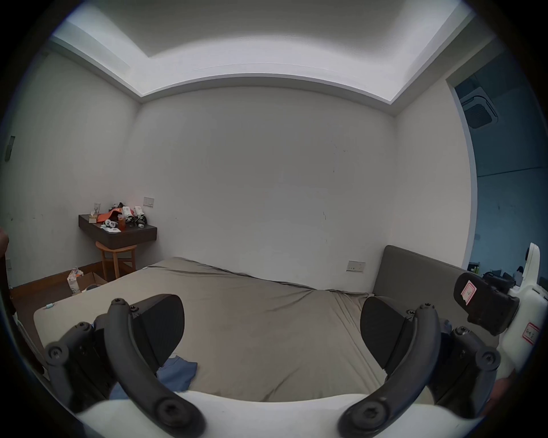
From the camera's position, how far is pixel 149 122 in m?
1.398

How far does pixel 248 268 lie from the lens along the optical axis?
138.6 centimetres

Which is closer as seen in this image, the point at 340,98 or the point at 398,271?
the point at 398,271

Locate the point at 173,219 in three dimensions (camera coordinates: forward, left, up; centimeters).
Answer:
(141.8, 100.2, -0.1)

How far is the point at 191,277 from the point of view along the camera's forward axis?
3.646 ft

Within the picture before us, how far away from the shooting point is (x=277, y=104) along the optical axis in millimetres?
1300

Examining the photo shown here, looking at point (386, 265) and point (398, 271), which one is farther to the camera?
point (386, 265)

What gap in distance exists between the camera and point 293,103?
4.230 feet

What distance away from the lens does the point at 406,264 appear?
919mm

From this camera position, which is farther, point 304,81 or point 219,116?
point 219,116

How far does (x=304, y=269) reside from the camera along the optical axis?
4.437 ft

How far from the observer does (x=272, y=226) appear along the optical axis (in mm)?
1354

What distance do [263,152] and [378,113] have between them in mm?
1302

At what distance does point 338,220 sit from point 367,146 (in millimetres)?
763

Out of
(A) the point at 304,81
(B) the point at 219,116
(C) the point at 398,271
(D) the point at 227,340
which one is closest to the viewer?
(D) the point at 227,340

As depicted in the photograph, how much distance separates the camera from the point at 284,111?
1.299 m

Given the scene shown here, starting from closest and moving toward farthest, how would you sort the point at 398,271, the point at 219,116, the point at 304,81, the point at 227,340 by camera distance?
1. the point at 227,340
2. the point at 398,271
3. the point at 304,81
4. the point at 219,116

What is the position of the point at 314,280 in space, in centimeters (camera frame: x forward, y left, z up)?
(135.1, -35.8, -54.5)

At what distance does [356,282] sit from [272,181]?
3.946 ft

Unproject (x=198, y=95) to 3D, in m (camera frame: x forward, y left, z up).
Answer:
(1.344, 0.852, 1.405)

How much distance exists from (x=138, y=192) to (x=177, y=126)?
34.35 inches

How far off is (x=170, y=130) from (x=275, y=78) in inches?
48.30

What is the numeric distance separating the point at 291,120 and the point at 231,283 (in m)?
1.493
